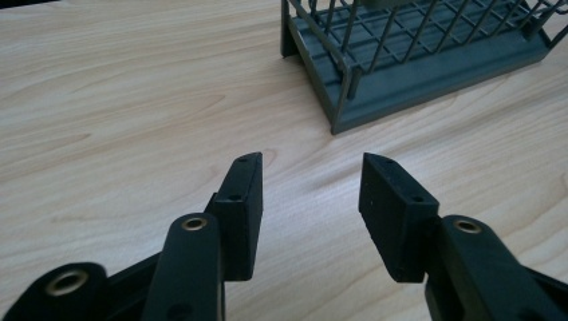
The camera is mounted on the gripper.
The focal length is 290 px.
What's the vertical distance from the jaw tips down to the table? 0.071 m
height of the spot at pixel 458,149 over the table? 0.000 m
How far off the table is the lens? 0.170 m
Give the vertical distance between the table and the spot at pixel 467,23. 0.029 m
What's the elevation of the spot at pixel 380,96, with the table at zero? 0.017 m
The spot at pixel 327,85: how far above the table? 0.024 m
